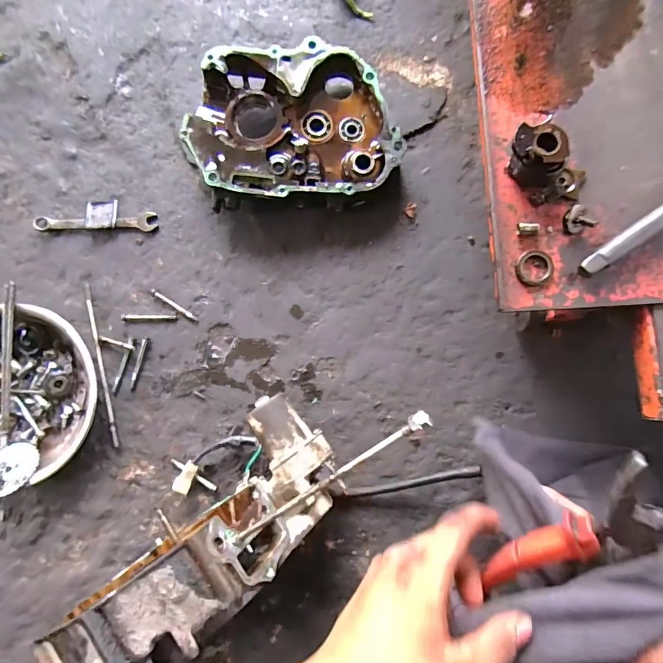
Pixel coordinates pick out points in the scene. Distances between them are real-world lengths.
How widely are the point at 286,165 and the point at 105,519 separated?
468mm

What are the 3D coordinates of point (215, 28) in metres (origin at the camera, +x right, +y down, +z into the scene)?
(-0.153, -0.398, 0.551)

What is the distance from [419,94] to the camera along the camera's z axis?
1.713 feet

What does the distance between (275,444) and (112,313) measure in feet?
0.93

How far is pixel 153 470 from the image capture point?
1.648ft

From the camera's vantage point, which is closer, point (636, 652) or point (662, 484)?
point (636, 652)

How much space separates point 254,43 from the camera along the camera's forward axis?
55.0cm

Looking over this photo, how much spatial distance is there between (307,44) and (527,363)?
44.4 centimetres

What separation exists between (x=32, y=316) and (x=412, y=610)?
0.52 meters

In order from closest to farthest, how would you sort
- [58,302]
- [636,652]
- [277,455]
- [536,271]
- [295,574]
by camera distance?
[636,652]
[536,271]
[277,455]
[295,574]
[58,302]

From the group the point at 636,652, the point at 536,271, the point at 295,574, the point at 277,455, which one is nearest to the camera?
the point at 636,652

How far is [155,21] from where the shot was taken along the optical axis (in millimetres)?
564

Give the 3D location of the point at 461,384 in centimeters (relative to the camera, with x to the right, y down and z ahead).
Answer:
(15.0, 6.1, 48.6)

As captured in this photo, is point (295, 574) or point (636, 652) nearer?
point (636, 652)

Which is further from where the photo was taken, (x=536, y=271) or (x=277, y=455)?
(x=277, y=455)

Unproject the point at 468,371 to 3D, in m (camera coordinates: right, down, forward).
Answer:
(0.159, 0.046, 0.485)

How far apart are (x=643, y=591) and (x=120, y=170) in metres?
0.66

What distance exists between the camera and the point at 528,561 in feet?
0.91

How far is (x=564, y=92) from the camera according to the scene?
1.108ft

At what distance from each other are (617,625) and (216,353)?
1.411 feet

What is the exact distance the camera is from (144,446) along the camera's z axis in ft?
1.66

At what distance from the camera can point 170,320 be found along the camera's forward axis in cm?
52.0

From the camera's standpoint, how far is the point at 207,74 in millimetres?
488
